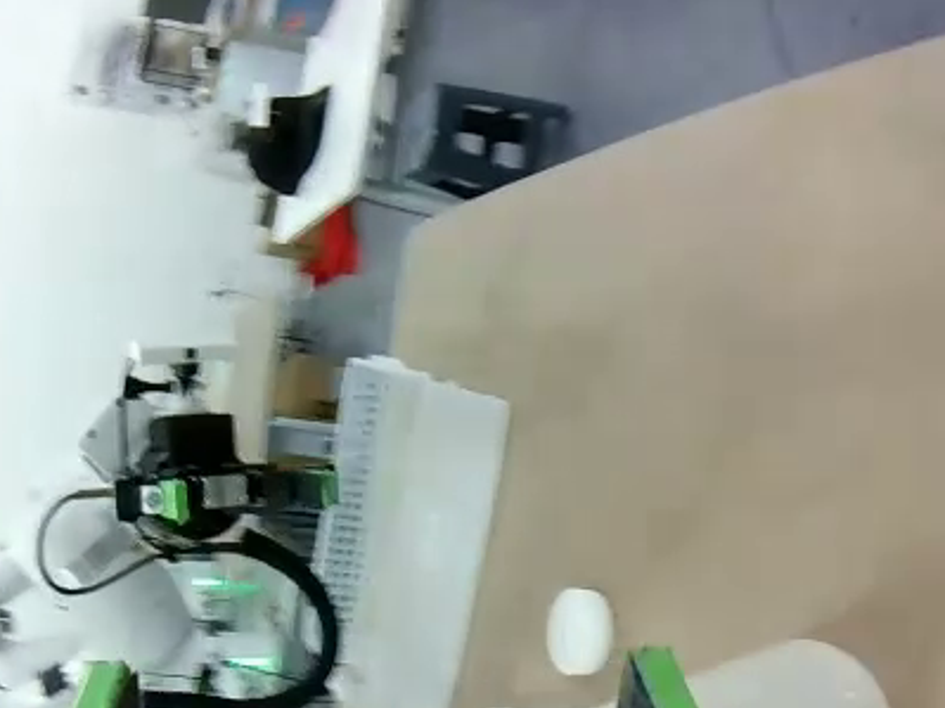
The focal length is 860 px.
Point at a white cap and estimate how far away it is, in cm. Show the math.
Pixel: (583, 612)
Opposite edges: (580, 588), (580, 673)
Size in the image = 673 − 588 = 85 px
Real size ≈ 5.3 cm
Distance from the camera = focal length × real size ÷ size in the image = 860 × 5.3 ÷ 85 = 53.6 cm
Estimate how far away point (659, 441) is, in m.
0.473
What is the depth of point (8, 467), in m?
3.902
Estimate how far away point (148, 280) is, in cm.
399.4
